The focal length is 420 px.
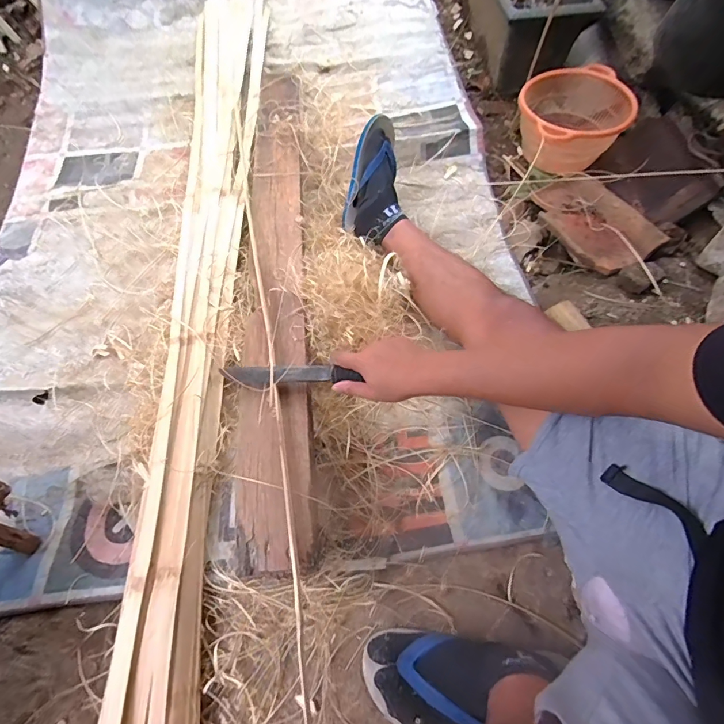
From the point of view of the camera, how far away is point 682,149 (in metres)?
0.863

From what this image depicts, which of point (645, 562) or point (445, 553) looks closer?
point (645, 562)

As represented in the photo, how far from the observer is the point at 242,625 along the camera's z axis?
1.944ft

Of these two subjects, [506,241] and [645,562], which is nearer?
[645,562]

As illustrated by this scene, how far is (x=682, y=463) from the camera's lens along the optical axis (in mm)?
449

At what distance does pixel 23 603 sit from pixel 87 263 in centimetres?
68.1

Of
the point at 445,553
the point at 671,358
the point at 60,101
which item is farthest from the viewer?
the point at 60,101

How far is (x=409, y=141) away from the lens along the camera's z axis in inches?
41.28

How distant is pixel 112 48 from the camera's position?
1255 mm

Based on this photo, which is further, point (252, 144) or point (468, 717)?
point (252, 144)

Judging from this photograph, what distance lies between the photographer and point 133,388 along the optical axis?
0.804 meters

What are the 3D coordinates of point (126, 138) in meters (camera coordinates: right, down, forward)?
(-0.650, -0.618, 1.159)

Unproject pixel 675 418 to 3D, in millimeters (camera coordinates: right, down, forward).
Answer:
(288, 52, 384)

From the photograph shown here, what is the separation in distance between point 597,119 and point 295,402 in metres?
1.027

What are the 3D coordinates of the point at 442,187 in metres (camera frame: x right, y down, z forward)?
(0.200, -0.431, 1.038)

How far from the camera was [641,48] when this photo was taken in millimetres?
915

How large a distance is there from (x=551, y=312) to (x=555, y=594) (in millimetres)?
449

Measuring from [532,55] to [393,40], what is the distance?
1.456 feet

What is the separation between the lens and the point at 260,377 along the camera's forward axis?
0.648 meters

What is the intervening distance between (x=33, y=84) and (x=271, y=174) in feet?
2.950

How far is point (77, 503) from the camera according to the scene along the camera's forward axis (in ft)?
2.335

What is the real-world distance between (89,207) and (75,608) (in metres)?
0.880

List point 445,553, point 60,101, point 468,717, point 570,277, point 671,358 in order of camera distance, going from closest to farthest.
point 671,358
point 468,717
point 445,553
point 570,277
point 60,101
